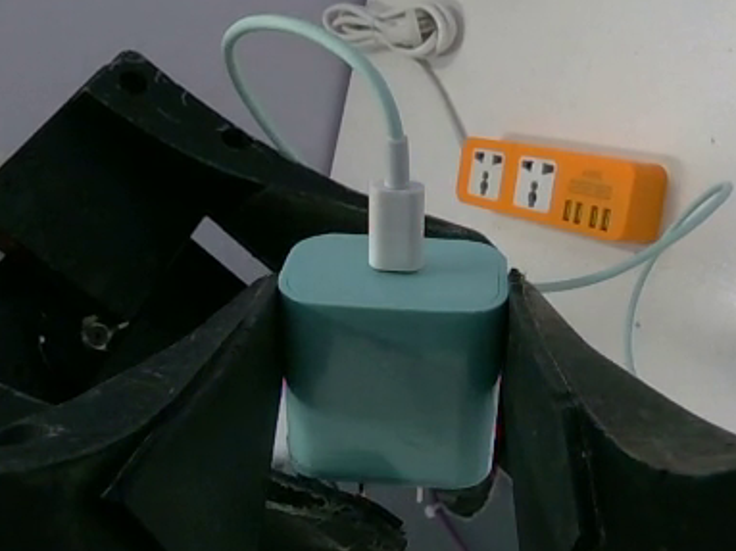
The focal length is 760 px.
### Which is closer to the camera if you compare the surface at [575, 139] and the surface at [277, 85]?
the surface at [575, 139]

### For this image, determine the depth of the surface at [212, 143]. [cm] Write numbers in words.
twenty centimetres

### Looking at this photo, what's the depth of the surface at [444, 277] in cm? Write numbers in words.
fourteen centimetres

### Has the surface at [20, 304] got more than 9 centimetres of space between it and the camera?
yes

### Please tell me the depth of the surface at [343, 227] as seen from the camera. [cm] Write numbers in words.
twenty centimetres

